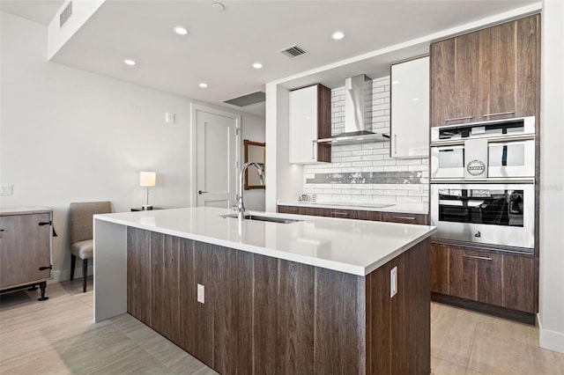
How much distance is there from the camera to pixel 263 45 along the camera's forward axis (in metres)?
3.08

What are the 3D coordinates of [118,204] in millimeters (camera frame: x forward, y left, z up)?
(4113, 2244, -236)

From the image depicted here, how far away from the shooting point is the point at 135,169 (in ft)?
14.1

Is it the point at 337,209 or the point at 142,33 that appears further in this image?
the point at 337,209

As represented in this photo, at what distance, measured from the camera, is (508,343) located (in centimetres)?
217

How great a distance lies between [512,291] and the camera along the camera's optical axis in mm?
2459

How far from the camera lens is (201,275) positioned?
189cm

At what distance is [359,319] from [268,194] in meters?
3.22

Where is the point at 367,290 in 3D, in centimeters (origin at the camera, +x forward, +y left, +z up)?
(113, -32, -39)

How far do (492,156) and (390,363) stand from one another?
7.01 feet

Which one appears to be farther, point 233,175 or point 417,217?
point 233,175

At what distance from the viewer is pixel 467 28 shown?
266 centimetres

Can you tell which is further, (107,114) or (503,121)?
(107,114)

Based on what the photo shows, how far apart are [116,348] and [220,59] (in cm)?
294

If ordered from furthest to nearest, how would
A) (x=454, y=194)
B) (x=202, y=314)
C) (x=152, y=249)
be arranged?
(x=454, y=194) → (x=152, y=249) → (x=202, y=314)

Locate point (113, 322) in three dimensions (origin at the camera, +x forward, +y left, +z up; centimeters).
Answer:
(246, 139, -111)

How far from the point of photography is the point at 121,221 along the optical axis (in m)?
2.15

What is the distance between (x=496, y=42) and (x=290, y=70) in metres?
2.13

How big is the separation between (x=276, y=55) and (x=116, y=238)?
247 centimetres

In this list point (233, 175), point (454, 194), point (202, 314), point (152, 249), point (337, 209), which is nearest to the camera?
point (202, 314)

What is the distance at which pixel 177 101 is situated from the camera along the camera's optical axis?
4.86m

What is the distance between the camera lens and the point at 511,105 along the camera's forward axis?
8.16 ft

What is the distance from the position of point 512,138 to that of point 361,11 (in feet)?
5.36
